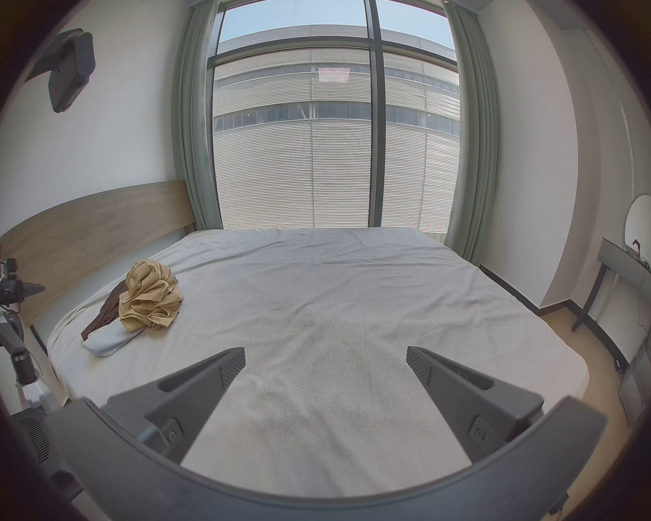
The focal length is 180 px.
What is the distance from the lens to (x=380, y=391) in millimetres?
267

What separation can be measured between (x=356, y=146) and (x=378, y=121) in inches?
10.61

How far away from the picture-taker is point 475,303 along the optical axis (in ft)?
1.549

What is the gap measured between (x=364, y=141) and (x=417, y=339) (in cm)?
147.1

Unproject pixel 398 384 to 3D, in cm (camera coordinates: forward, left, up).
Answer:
(27.4, -13.7, -23.3)

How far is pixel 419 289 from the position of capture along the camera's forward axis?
22.50 inches

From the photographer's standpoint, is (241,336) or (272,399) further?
(241,336)

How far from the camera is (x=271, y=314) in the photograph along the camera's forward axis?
477 millimetres

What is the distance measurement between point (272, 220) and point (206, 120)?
110.2 centimetres

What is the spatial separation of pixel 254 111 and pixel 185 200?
37.71 inches

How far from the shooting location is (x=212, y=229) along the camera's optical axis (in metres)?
1.376

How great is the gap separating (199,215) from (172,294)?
1.190m

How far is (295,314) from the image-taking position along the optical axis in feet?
1.559

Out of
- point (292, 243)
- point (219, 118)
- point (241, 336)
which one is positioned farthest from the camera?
point (219, 118)

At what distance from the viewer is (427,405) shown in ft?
0.743

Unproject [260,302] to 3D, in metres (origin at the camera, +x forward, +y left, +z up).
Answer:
(0.527, 0.204, -0.131)

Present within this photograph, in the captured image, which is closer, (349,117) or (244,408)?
(244,408)

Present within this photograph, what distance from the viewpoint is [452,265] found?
0.741 metres

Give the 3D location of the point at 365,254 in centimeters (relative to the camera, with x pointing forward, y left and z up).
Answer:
(86.4, -19.8, 3.3)

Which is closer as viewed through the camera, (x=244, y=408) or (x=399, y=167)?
(x=244, y=408)

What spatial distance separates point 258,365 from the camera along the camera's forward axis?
12.96 inches

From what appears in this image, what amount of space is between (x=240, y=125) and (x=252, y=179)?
50.3 cm

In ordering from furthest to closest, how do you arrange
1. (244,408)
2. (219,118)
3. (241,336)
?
(219,118)
(241,336)
(244,408)
